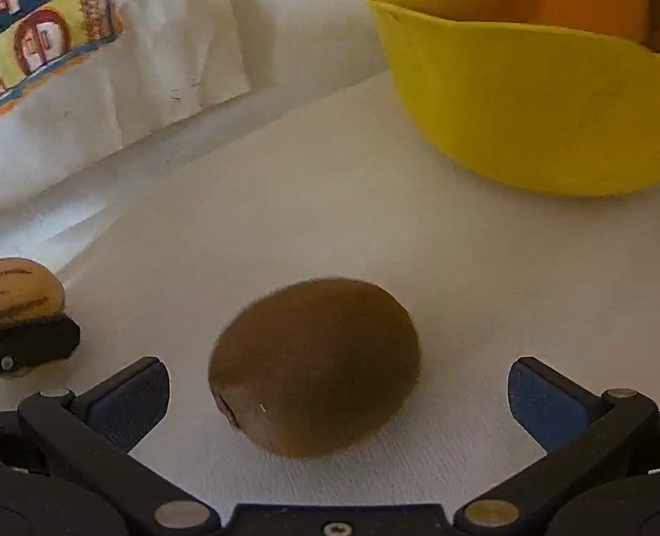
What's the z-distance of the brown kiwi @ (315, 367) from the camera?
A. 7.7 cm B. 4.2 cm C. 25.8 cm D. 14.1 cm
D.
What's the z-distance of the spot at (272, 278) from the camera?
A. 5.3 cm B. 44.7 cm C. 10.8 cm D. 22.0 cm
D.
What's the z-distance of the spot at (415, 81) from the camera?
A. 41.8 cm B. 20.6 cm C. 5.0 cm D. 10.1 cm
B.
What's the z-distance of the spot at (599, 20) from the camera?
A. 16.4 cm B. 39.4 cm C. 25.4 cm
A.
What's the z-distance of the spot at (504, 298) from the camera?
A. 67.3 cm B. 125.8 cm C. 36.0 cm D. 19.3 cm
D.
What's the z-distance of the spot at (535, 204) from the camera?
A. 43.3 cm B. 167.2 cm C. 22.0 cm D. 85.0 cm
C.
